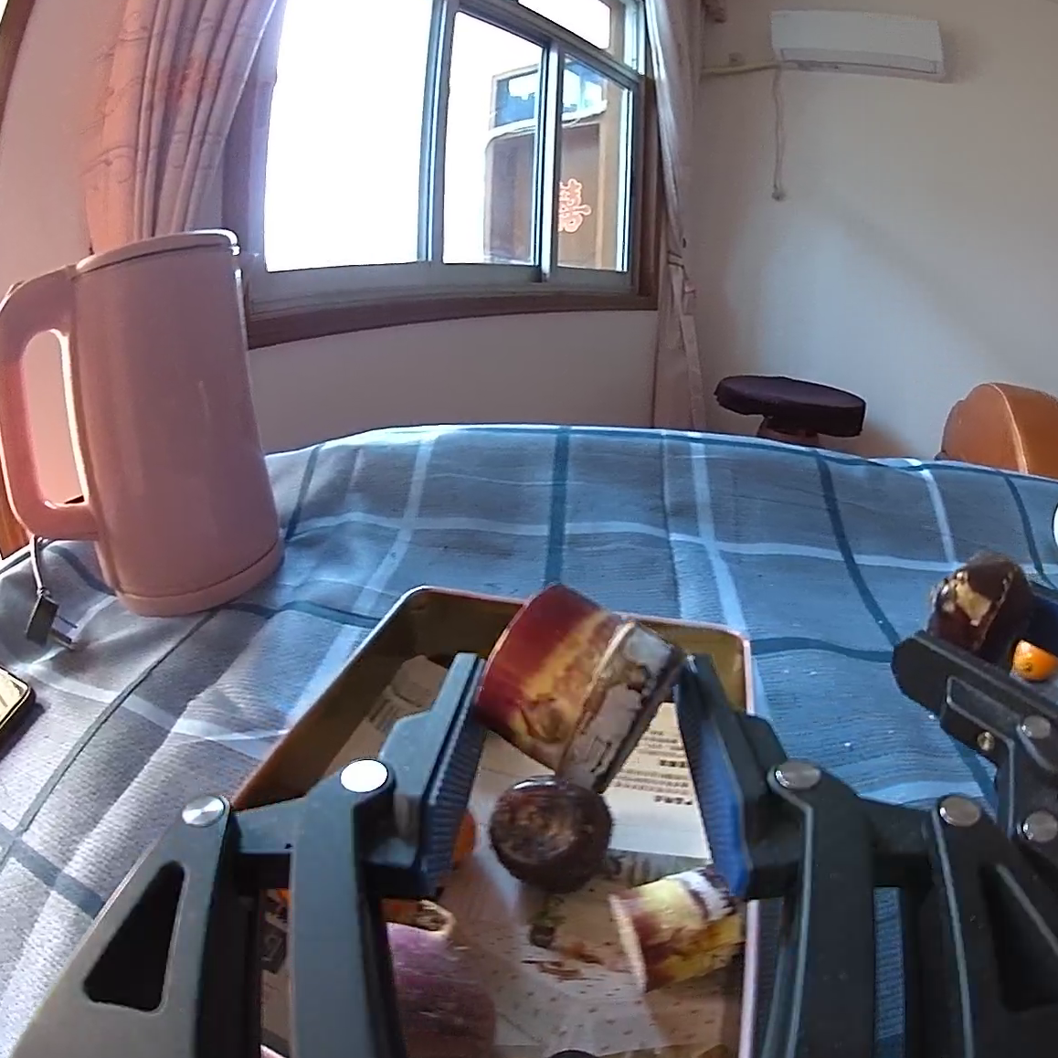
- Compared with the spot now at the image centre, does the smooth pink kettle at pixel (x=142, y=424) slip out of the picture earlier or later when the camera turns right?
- earlier
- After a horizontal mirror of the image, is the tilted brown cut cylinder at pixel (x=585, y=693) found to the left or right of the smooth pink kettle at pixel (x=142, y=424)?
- left
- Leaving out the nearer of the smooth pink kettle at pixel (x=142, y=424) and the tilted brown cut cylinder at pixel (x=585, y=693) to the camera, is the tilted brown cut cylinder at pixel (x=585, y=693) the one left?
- no
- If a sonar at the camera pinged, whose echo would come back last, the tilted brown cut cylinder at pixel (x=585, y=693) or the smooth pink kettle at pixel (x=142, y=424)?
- the smooth pink kettle
